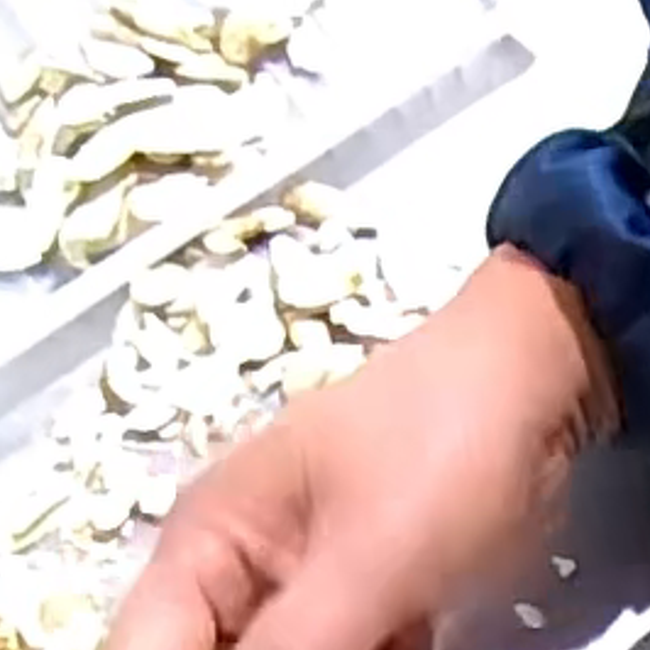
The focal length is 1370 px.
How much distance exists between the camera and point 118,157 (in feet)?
1.518

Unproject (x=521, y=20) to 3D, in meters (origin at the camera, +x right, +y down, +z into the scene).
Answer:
(0.071, -0.110, 0.493)

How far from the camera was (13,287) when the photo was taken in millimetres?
466

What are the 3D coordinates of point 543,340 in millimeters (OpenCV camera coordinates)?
(50, 4, 311)

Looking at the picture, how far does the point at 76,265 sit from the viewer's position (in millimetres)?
459

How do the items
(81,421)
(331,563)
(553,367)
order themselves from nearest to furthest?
(331,563), (553,367), (81,421)

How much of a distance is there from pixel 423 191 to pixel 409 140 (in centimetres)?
2.3

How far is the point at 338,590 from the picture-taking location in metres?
0.278

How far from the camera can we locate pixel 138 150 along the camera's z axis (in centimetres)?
46.3

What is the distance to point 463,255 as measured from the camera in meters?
0.448

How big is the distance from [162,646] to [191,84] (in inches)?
9.38

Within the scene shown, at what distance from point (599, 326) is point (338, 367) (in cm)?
12.9

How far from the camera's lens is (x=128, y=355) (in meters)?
0.446

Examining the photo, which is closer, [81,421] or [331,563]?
[331,563]

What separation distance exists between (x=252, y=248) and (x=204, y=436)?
6.9cm

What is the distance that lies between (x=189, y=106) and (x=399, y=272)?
9.6 cm

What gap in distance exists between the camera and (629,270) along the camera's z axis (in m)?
0.302

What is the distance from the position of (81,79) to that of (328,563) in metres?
0.251

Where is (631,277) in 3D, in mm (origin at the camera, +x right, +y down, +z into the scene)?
(68, -11, 302)

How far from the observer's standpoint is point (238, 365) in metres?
0.435

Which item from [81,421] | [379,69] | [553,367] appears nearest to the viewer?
[553,367]

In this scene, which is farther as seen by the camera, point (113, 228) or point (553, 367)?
point (113, 228)
